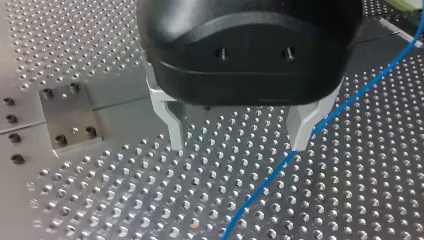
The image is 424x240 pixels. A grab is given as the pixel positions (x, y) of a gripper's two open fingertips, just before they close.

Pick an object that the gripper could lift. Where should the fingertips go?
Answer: [[355, 86], [372, 97]]

